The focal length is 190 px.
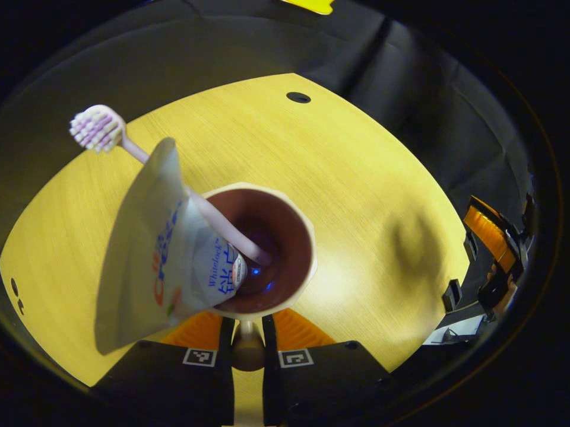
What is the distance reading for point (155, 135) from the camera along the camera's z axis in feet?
0.764

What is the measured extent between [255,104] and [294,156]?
16.0cm

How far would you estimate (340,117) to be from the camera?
1.197 ft

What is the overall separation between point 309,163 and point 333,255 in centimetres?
15.4

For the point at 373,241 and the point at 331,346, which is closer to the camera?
the point at 331,346

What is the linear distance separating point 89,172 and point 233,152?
0.252 m

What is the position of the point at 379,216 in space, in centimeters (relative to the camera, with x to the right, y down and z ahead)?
(14.5, 0.4, 26.7)

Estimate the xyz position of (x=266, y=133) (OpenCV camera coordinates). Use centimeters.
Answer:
(-2.5, -14.9, 28.6)

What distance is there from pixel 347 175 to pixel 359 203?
56 millimetres

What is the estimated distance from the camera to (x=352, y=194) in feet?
0.897

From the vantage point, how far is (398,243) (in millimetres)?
255

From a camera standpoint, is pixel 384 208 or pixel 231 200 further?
pixel 384 208

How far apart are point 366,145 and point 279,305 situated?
1.206 feet

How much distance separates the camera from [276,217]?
0.108 metres

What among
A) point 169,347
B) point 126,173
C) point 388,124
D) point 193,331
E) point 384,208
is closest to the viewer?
point 169,347

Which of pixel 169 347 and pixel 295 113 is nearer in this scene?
pixel 169 347

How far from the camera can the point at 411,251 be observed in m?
0.255

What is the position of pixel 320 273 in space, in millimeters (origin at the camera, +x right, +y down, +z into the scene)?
(44, 80, 214)

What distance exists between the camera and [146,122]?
238mm

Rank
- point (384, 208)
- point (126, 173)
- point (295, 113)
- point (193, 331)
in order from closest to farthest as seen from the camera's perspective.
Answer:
point (193, 331) < point (126, 173) < point (384, 208) < point (295, 113)

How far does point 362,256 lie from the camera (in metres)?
0.236

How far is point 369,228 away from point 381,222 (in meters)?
0.028

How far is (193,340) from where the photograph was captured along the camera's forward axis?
0.211ft
